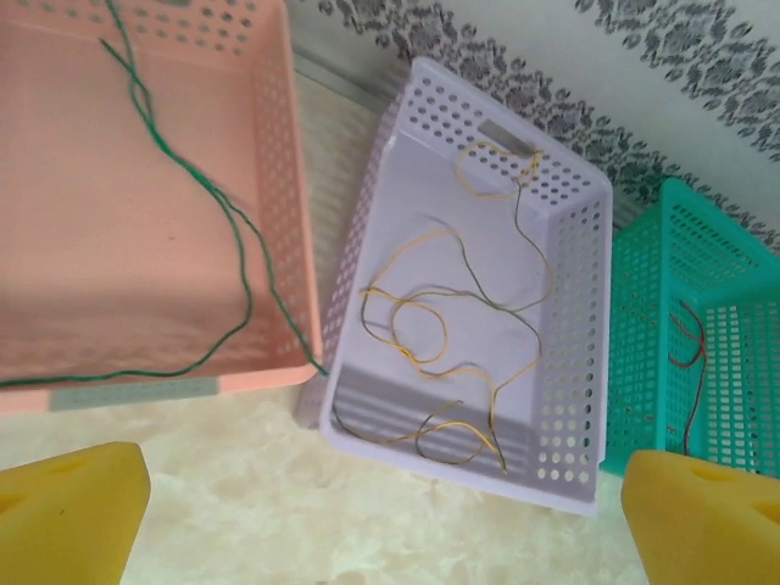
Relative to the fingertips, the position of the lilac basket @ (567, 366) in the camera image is higher.
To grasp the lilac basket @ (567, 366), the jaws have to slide right.
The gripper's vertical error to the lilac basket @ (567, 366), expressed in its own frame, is 19 centimeters down.
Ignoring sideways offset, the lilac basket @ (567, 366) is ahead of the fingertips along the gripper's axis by 32 centimeters.
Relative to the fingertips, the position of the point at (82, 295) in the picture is higher.
